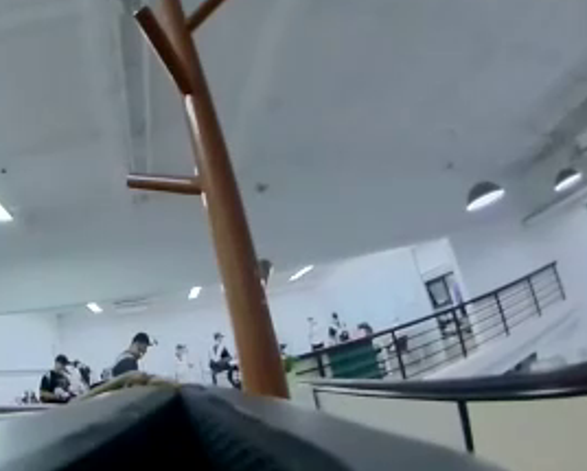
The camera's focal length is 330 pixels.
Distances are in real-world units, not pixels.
What distance is there between pixel column 71, row 209 and pixel column 320, row 130? No need to be exact.
Answer:
345 centimeters.
Please report the distance between the lens and pixel column 31, row 235. No need to be exact.
Answer:
341 centimeters.
Could you work out the distance between pixel column 147, row 108 and pixel column 47, row 18? No need to be exact.
Answer:
116 centimeters.
distance from pixel column 31, row 235 to pixel column 77, row 250? No need to be exact.
Answer:
70 centimeters.
What depth does the camera see pixel column 71, row 209 at? No need to be exact.
Answer:
365 centimeters.
Next: pixel column 44, row 220 or pixel column 147, row 108, which is closer to the camera?
Answer:
Pixel column 147, row 108.
Find the distance between pixel column 47, row 18 and the camera. No need to be exact.
Answer:
151 centimeters.
